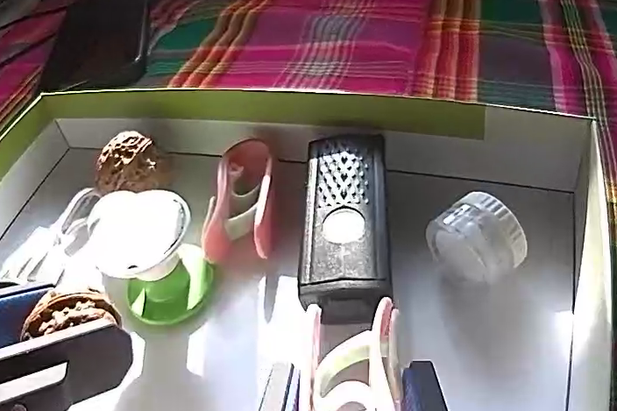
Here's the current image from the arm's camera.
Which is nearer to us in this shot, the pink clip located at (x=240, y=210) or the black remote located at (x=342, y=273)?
the black remote
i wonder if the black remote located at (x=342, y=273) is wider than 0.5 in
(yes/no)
yes
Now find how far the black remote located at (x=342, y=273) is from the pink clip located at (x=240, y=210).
0.06 m
